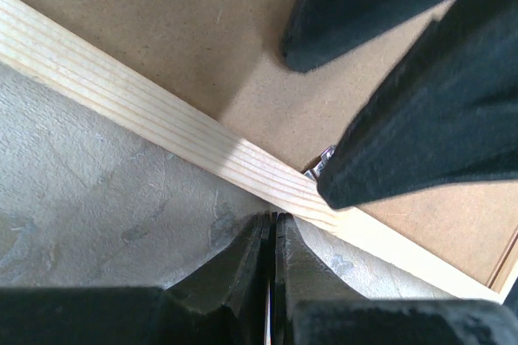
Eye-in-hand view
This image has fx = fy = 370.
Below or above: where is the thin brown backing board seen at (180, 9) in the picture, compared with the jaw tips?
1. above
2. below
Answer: 1
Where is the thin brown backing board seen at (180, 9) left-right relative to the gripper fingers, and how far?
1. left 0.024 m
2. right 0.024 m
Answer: 1
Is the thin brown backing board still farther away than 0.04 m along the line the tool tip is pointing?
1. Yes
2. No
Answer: 2
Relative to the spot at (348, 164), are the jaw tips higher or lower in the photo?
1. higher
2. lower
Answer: 2
